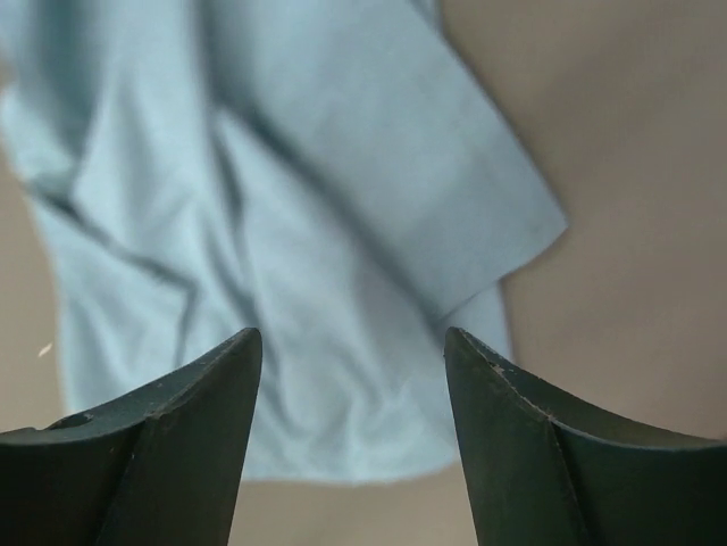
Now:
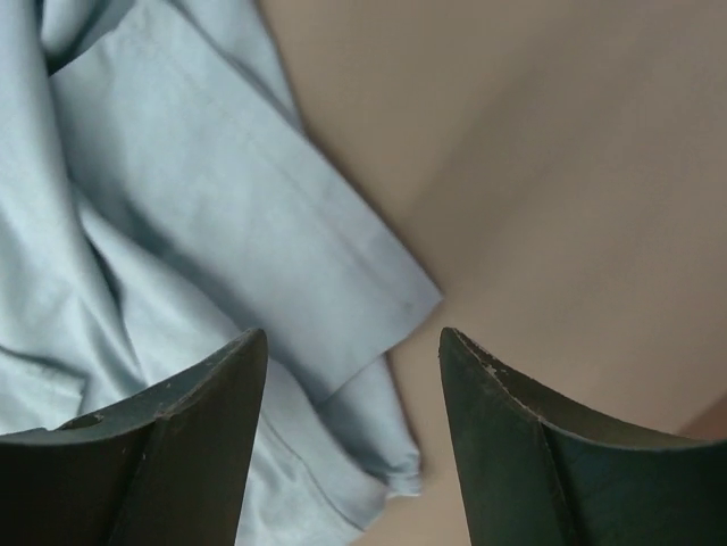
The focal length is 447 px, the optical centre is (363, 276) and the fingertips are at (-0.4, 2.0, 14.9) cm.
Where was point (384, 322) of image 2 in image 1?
[505, 247]
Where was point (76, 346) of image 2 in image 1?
[187, 253]
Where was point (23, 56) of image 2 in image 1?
out of view
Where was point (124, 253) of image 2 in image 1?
[253, 156]
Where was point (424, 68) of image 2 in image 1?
out of view
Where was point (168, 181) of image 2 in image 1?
[300, 86]
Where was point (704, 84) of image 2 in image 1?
out of view
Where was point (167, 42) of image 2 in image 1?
out of view
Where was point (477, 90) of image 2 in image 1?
out of view
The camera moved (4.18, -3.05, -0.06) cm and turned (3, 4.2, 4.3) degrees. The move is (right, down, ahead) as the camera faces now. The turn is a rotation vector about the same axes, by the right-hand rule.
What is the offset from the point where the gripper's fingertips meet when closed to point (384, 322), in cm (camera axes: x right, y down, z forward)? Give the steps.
Match in image 1: (505, 247)
Lens distortion: small
Corrected for the turn = (505, 247) rotated by (-3, -4.2, -4.3) degrees = (468, 262)
Parallax in x = 468 - 384 = 84 px
Pixels from centre = 468 - 363 = 105 px
Depth = (focal length * move right - pixels from centre * move ahead) / parallax = (447 * 4.18 - 105 * (-0.06)) / 84 = (1868.46 - (-6.3)) / 84 = 1874.76 / 84 = 22.3 cm
Right of the camera = (x - centre x) * depth / focal length = (384 - 363) * 22.3 / 447 = 1.0 cm
Down from the camera = (y - centre y) * depth / focal length = (322 - 276) * 22.3 / 447 = 2.3 cm
From the fingertips = (right, down, depth) - fingertips = (1.0, 2.3, 22.3) - (-0.4, 2.0, 14.9) = (1.4, 0.3, 7.4) cm
Is that point where the fingertips would close? no
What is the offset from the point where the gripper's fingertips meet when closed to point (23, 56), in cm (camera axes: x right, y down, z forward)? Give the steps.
Match in image 1: out of view, so can't triangulate
Depth: about 19.1 cm
Right of the camera: about -14.8 cm
Down from the camera: about -9.5 cm
From the fingertips = (right, down, depth) - fingertips = (-14.8, -9.5, 19.1) - (-0.4, 2.0, 14.9) = (-14.4, -11.5, 4.2) cm
Is that point where the fingertips would close? no
